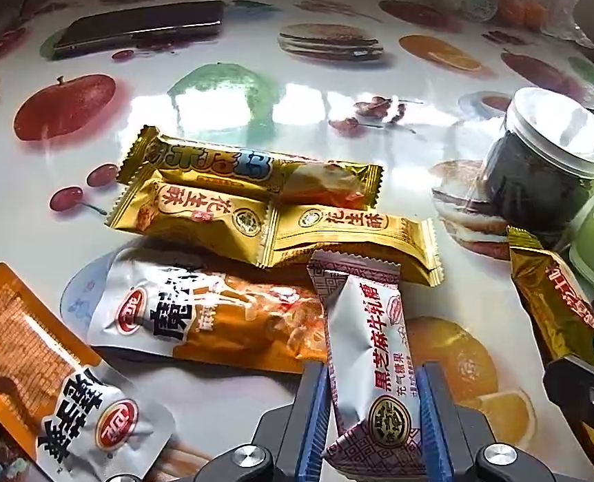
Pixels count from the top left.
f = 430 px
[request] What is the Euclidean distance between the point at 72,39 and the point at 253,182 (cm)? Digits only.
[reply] 28.4
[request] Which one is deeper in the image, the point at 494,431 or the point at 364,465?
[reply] point at 494,431
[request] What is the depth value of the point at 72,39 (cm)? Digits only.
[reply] 32.6
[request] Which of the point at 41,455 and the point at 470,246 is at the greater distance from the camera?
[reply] point at 470,246
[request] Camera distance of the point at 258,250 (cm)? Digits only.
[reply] 18.1
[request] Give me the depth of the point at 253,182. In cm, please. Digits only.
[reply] 20.1
